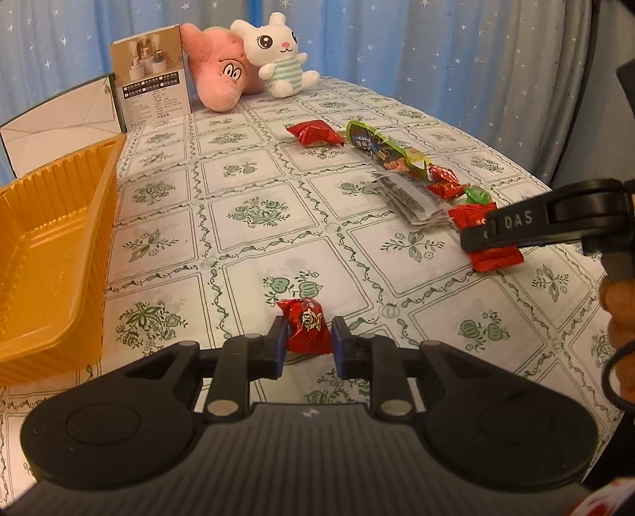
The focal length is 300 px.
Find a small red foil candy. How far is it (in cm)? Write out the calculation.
Position in the image: (309, 330)
Endpoints: (298, 299), (311, 353)
Span in the image = √((311 − 298)² + (353 − 299)²) = 56 px
Physical span ≈ 3.0 cm
Depth = focal length × physical span ÷ span in the image = 300 × 3.0 ÷ 56 = 16.1 cm
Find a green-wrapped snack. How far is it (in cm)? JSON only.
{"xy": [477, 196], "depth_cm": 23.7}
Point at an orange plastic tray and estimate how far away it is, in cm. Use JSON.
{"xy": [58, 212], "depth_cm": 25.5}
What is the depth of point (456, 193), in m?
0.25
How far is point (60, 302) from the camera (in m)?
0.18
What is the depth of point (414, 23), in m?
0.63
